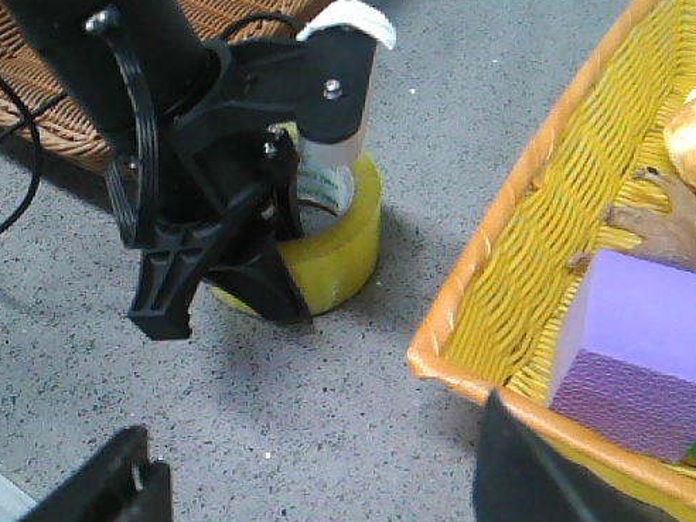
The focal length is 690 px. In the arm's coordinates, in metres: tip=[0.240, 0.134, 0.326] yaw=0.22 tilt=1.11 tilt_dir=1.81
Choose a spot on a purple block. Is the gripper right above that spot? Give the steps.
Purple block: pixel (645, 367)
Going straight down, the gripper lands: below the image
Offset right in the image ~ 0.123 m
Offset up in the image ~ 0.107 m
Image right, in the arm's axes = (cos(yaw), sin(yaw)) = (cos(0.22), sin(0.22)) = (0.976, 0.218)
Image up, in the arm's axes = (-sin(yaw), cos(yaw)) = (-0.218, 0.976)
Move = offset right * image right + offset up * image up = 0.123 * (0.976, 0.218) + 0.107 * (-0.218, 0.976) = (0.097, 0.131) m
Target = tip + move = (0.240, 0.134) + (0.097, 0.131) = (0.337, 0.265) m
Length of the move = sqrt(0.097**2 + 0.131**2) = 0.163 m
Lined up (within 0.02 m)? 0.163 >= 0.02, so no
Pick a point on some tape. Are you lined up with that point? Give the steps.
Tape: pixel (331, 262)
Going straight down, the gripper lands: below the image
Offset right in the image ~ 0.003 m
Offset up in the image ~ 0.196 m
Image right, in the arm's axes = (cos(yaw), sin(yaw)) = (cos(0.22), sin(0.22)) = (0.976, 0.218)
Image up, in the arm's axes = (-sin(yaw), cos(yaw)) = (-0.218, 0.976)
Move = offset right * image right + offset up * image up = 0.003 * (0.976, 0.218) + 0.196 * (-0.218, 0.976) = (-0.040, 0.192) m
Target = tip + move = (0.240, 0.134) + (-0.040, 0.192) = (0.200, 0.326) m
Length of the move = sqrt((-0.040)**2 + 0.192**2) = 0.196 m
Lined up (within 0.02 m)? 0.196 >= 0.02, so no
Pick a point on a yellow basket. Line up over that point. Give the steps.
Yellow basket: pixel (485, 338)
Going straight down, the gripper lands: below the image
Offset right in the image ~ 0.072 m
Offset up in the image ~ 0.145 m
Image right, in the arm's axes = (cos(yaw), sin(yaw)) = (cos(0.22), sin(0.22)) = (0.976, 0.218)
Image up, in the arm's axes = (-sin(yaw), cos(yaw)) = (-0.218, 0.976)
Move = offset right * image right + offset up * image up = 0.072 * (0.976, 0.218) + 0.145 * (-0.218, 0.976) = (0.039, 0.157) m
Target = tip + move = (0.240, 0.134) + (0.039, 0.157) = (0.279, 0.291) m
Length of the move = sqrt(0.039**2 + 0.157**2) = 0.162 m
Lined up to begin with (within 0.02 m)? 0.162 >= 0.02, so no
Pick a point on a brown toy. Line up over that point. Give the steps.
Brown toy: pixel (678, 236)
Going straight down, the gripper lands: below the image
Offset right in the image ~ 0.181 m
Offset up in the image ~ 0.206 m
Image right, in the arm's axes = (cos(yaw), sin(yaw)) = (cos(0.22), sin(0.22)) = (0.976, 0.218)
Image up, in the arm's axes = (-sin(yaw), cos(yaw)) = (-0.218, 0.976)
Move = offset right * image right + offset up * image up = 0.181 * (0.976, 0.218) + 0.206 * (-0.218, 0.976) = (0.132, 0.241) m
Target = tip + move = (0.240, 0.134) + (0.132, 0.241) = (0.372, 0.375) m
Length of the move = sqrt(0.132**2 + 0.241**2) = 0.275 m
Lined up to begin with (within 0.02 m)? 0.275 >= 0.02, so no
